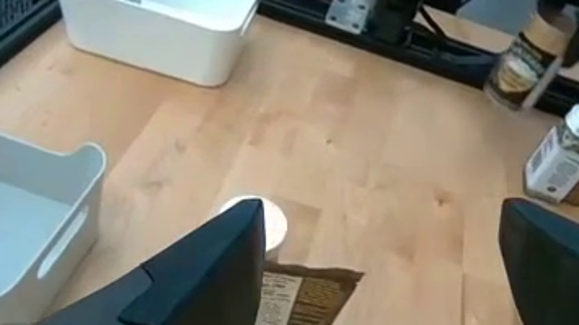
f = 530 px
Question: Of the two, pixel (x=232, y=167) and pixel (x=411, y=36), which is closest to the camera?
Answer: pixel (x=232, y=167)

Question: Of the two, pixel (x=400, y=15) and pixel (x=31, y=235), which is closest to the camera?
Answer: pixel (x=31, y=235)

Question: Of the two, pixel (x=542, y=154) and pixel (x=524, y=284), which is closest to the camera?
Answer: pixel (x=524, y=284)

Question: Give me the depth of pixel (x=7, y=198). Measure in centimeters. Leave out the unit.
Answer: 43.9

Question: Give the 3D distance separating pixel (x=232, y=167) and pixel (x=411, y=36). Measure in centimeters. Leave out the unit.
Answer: 34.7

